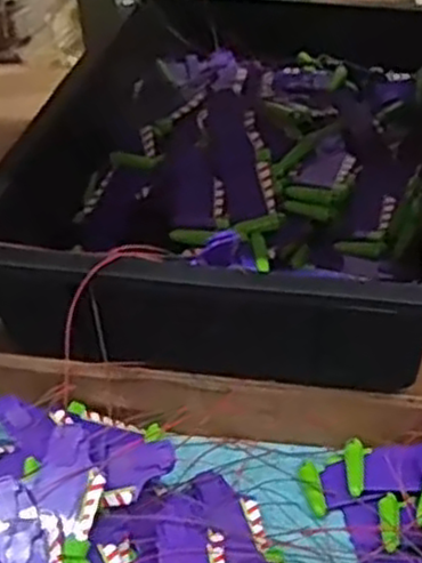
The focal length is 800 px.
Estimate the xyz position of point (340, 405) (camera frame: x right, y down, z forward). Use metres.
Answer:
(0.088, 0.084, 0.533)

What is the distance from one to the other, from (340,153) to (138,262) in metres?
0.258

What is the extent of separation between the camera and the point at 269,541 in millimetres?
487

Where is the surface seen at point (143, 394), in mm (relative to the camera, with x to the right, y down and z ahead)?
(-47, 79, 554)

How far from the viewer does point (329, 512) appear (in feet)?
1.665

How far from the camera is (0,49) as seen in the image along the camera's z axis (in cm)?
91.6

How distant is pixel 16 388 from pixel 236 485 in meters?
0.168

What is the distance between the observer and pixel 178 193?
63.0 centimetres

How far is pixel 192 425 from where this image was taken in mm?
558

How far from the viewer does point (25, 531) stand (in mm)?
439

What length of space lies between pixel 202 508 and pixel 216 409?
0.250 ft

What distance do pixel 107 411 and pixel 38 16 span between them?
0.550 metres

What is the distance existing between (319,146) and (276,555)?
347 mm

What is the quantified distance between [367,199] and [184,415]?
25.2cm

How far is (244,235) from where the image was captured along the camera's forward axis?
60.1 cm

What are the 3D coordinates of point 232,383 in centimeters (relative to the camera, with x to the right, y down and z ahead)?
(1.5, 6.9, 54.0)

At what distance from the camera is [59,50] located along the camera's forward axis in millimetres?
1045

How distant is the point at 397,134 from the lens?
72.7cm
